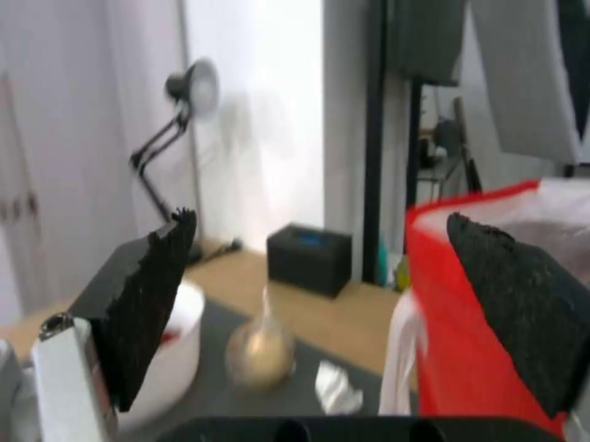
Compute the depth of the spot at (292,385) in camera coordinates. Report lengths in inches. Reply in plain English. From the viewpoint of this photo, the spot at (292,385) is 19.8 in away.
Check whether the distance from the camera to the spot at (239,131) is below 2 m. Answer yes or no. Yes
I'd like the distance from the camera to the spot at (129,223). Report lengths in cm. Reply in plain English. The spot at (129,223) has a depth from the camera of 132.5 cm.
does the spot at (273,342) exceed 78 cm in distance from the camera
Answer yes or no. No
